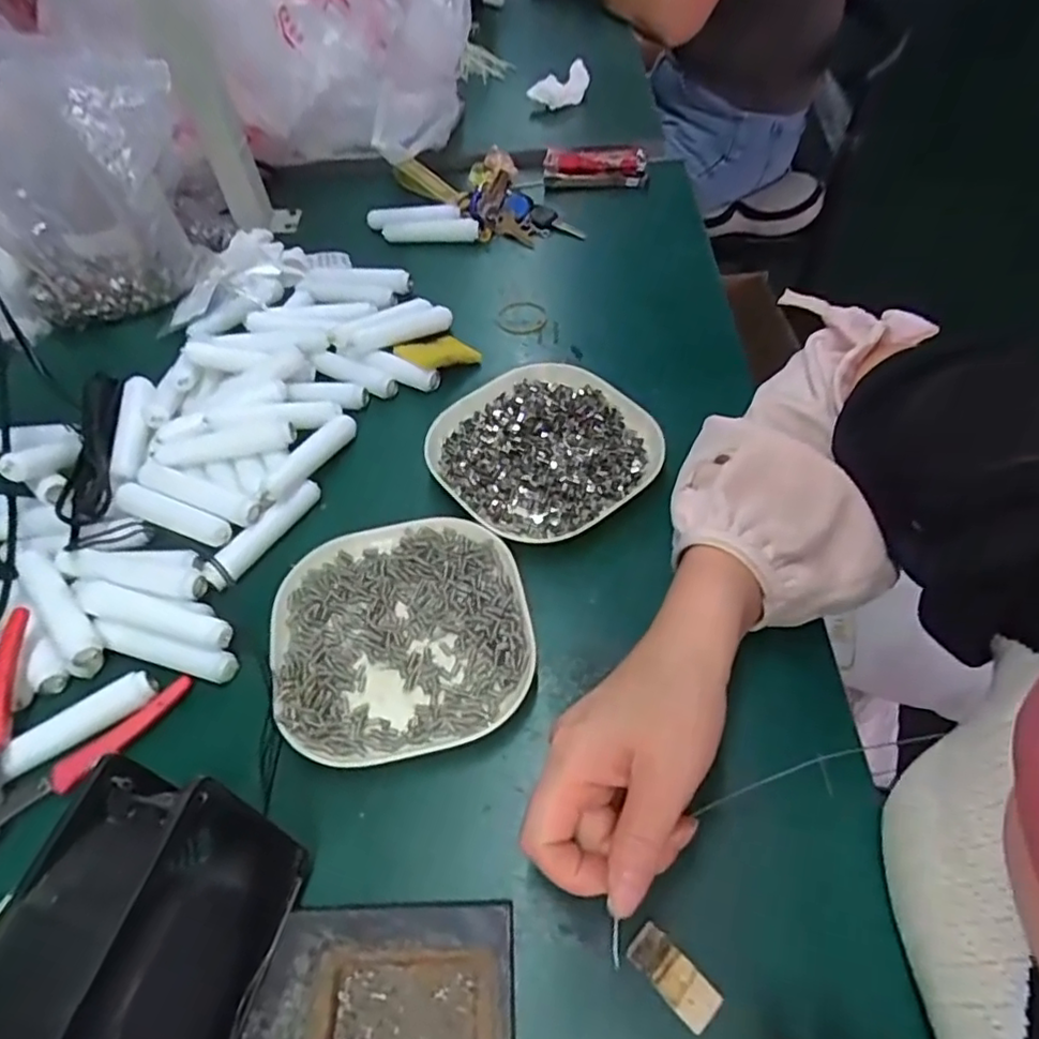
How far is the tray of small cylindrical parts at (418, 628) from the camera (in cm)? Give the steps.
Edges: (269, 645), (535, 645)
Real size ~ 15.1 cm
Size in the image = 535 - 269 = 266 px
Focal length ~ 660 px
Distance = focal length * real size / size in the image = 660 * 15.1 / 266 = 37.5 cm
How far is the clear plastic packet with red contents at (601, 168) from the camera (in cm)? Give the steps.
Edges: (542, 168), (646, 168)
Real size ~ 10.4 cm
Size in the image = 646 - 542 = 104 px
Distance = focal length * real size / size in the image = 660 * 10.4 / 104 = 66.0 cm
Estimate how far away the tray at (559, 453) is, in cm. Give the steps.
Edges: (465, 511), (622, 393)
Real size ~ 13.4 cm
Size in the image = sqrt((622 - 465)**2 + (511 - 393)**2) = 196 px
Distance = focal length * real size / size in the image = 660 * 13.4 / 196 = 45.1 cm
